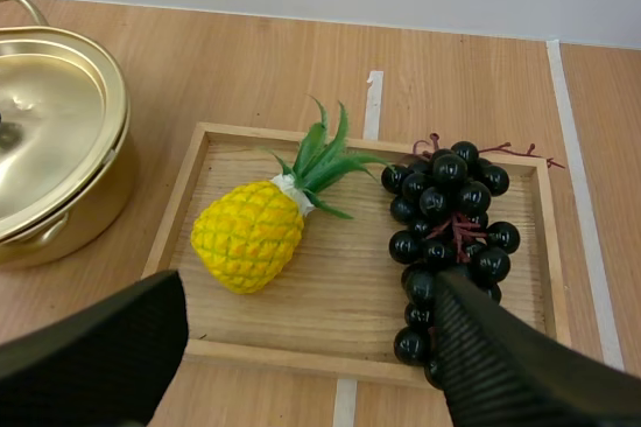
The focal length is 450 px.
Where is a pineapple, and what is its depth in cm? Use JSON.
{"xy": [247, 233], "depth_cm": 25.0}
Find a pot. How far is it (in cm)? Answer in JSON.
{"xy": [61, 165], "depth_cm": 26.3}
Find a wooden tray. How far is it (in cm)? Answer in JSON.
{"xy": [328, 316], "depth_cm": 28.5}
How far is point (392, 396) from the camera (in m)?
0.269
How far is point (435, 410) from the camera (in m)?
0.266
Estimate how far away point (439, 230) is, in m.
0.285
